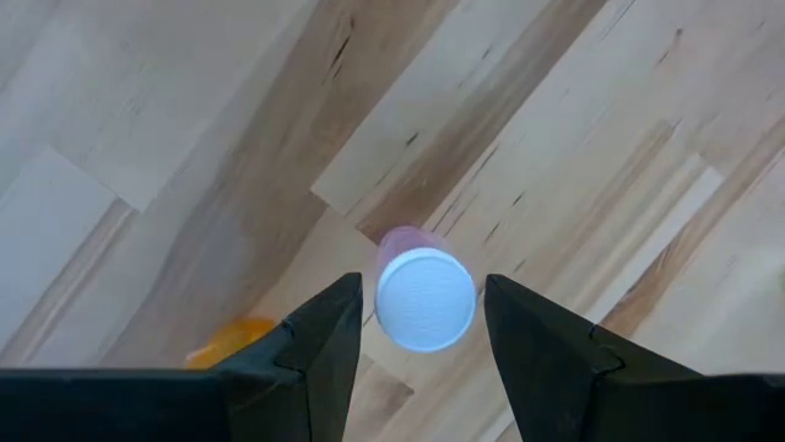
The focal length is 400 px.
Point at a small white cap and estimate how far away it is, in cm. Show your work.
Location: (426, 295)
Endpoints: (426, 248), (426, 351)
Size in the image = 351 − 248 = 103 px
Actual size ≈ 2.6 cm
Depth = focal length × actual size ÷ size in the image = 400 × 2.6 ÷ 103 = 10.1 cm
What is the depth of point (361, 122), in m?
0.15
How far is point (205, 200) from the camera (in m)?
0.15
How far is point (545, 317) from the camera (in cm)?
7.8
